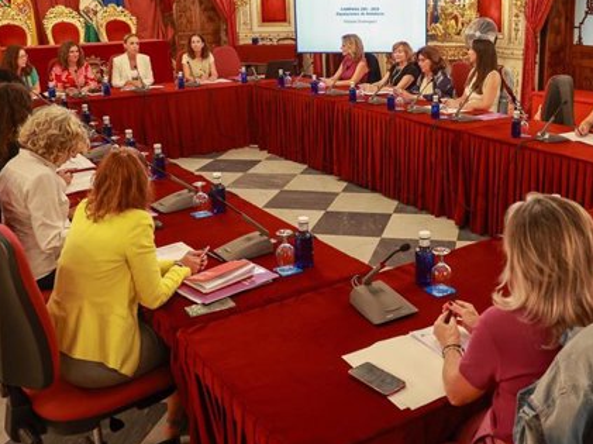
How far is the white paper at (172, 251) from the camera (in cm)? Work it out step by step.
Endpoints: (156, 256), (192, 248)
Physical span: about 13.1 cm
Span in the image = sqrt((192 - 156)^2 + (256 - 248)^2) = 37 px
Focal length: about 690 px
Distance from the camera = focal length * physical span / span in the image = 690 * 13.1 / 37 = 244.3 cm
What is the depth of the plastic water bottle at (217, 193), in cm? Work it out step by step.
Endpoints: (216, 172), (218, 214)
Physical span: about 17.6 cm
Span in the image = sqrt((218 - 216)^2 + (214 - 172)^2) = 42 px
Distance from the camera = focal length * physical span / span in the image = 690 * 17.6 / 42 = 289.1 cm
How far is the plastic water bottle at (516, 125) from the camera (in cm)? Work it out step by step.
Endpoints: (517, 109), (516, 138)
Physical span: about 17.4 cm
Span in the image = sqrt((517 - 516)^2 + (138 - 109)^2) = 29 px
Distance from the camera = focal length * physical span / span in the image = 690 * 17.4 / 29 = 414.0 cm
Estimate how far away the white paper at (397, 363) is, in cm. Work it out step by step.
Endpoints: (342, 357), (442, 357)
Physical span: about 25.0 cm
Span in the image = 442 - 342 = 100 px
Distance from the camera = focal length * physical span / span in the image = 690 * 25.0 / 100 = 172.5 cm
